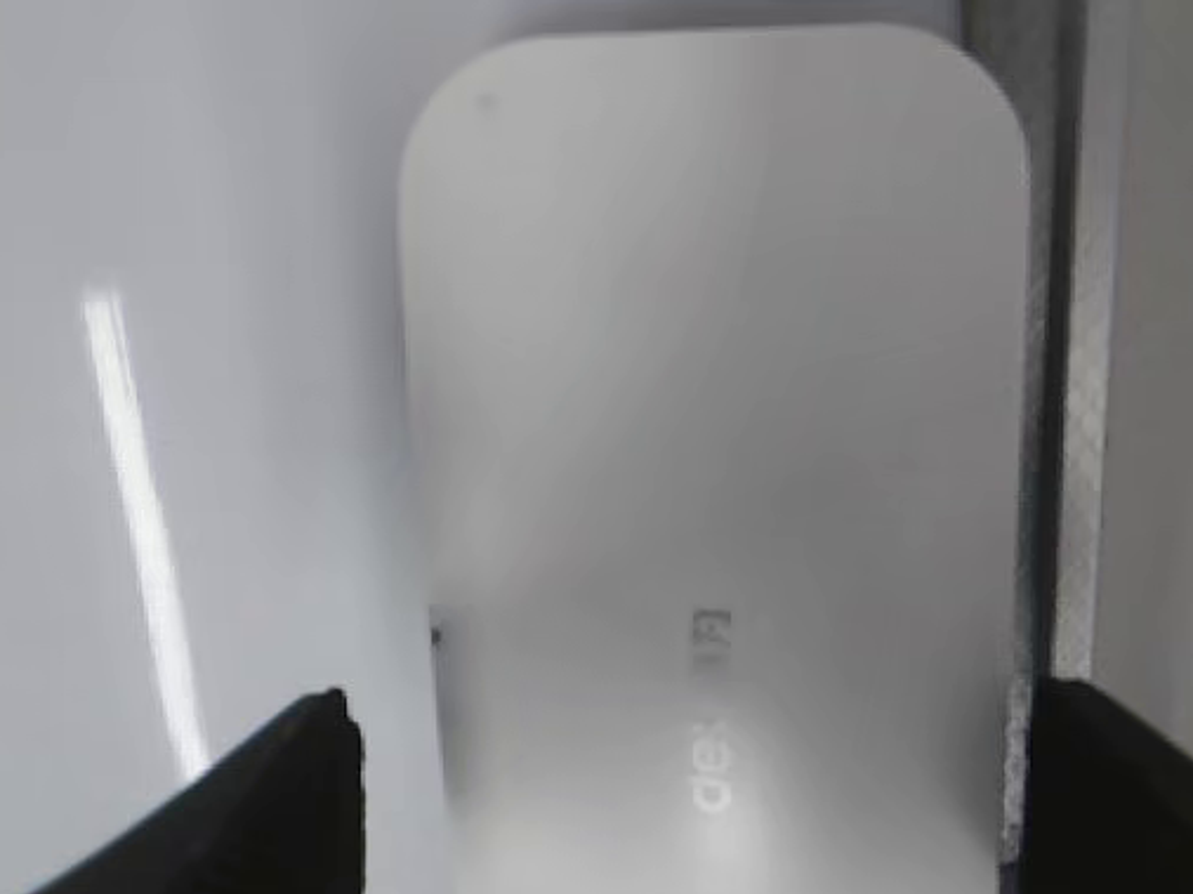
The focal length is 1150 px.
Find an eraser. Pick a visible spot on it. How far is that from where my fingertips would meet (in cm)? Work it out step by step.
Where the fingertips would meet: pixel (687, 765), depth: about 12.1 cm
Eraser: pixel (717, 543), depth: about 11.8 cm
Ahead = object depth - fingertip depth = 11.8 - 12.1 = -0.3 cm
Right of the fingertips: about 0.3 cm
Down from the fingertips: about -2.3 cm
Straight-line distance = sqrt(ahead^2 + right^2 + down^2) = sqrt((-0.3)^2 + 0.3^2 + (-2.3)^2) = 2.3 cm
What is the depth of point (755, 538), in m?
0.117
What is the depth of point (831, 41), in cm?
10.6
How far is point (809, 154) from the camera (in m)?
0.108
